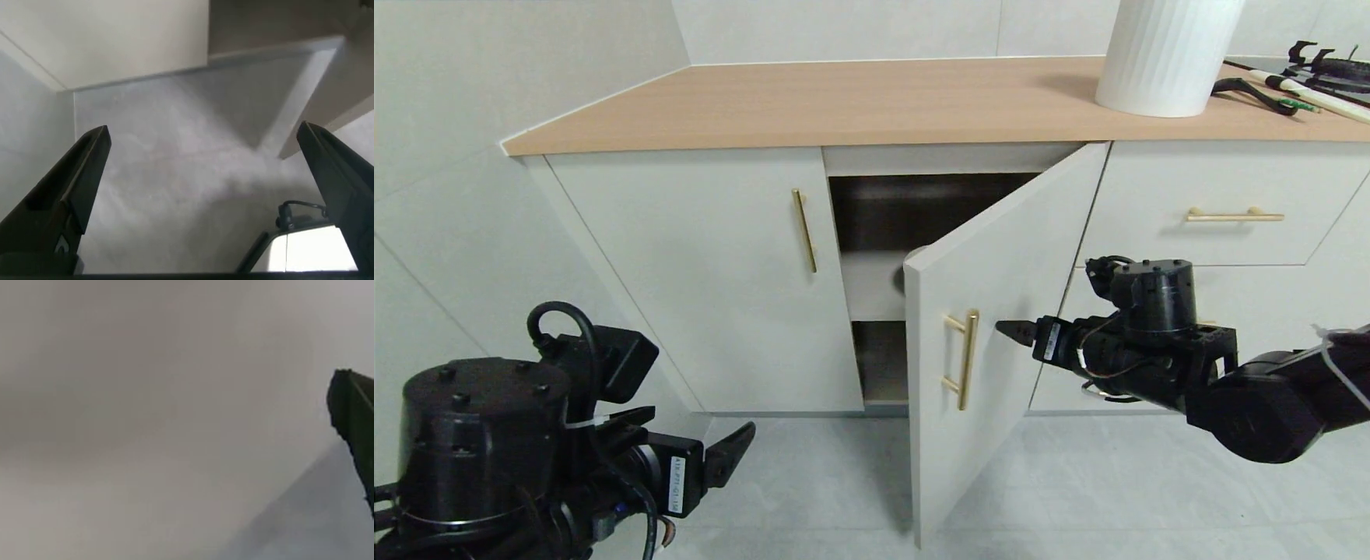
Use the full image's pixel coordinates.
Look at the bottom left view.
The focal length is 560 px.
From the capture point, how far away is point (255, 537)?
0.670 metres

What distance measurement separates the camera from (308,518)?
65.3 cm

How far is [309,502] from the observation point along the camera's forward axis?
0.656m

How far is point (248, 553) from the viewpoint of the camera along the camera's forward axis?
26.25 inches

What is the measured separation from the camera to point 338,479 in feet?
2.141

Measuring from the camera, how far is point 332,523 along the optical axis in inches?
25.39
